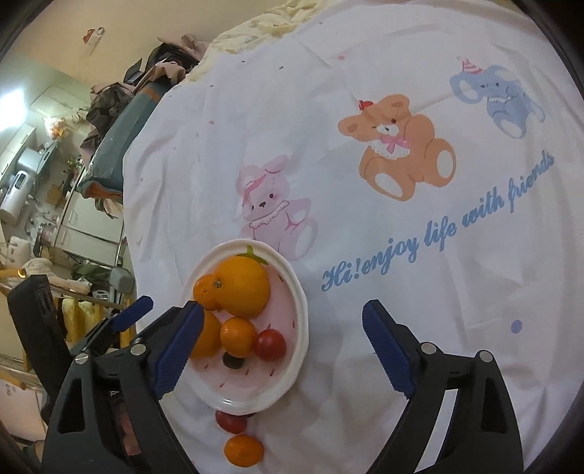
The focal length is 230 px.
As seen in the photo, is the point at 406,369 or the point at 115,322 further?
the point at 115,322

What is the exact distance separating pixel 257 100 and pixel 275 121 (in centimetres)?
9.6

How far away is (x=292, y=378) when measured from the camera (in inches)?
6.48

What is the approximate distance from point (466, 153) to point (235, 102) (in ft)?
1.31

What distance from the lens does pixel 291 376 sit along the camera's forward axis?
0.17 m

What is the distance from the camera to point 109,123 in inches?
21.32

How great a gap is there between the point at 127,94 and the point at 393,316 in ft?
3.10

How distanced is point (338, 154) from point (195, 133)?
35.8 cm

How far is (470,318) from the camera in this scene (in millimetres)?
120

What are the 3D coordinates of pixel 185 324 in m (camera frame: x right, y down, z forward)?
(-0.044, 0.036, 0.089)

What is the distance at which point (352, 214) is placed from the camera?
7.65 inches

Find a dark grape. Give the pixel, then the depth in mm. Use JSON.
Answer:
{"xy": [234, 361], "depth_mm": 213}

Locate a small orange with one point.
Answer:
[244, 450]

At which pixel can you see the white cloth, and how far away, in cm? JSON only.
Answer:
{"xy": [365, 255], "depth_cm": 17.7}

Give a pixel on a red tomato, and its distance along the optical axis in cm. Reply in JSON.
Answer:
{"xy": [270, 345], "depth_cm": 18.5}

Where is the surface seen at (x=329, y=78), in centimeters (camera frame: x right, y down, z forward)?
(6.6, -23.8, 25.9)

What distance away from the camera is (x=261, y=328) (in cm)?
22.4

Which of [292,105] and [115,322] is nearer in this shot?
[115,322]

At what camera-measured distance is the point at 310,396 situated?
0.17 m

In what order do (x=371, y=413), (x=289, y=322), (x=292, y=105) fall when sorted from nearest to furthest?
1. (x=371, y=413)
2. (x=289, y=322)
3. (x=292, y=105)

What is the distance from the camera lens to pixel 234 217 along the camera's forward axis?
0.29m
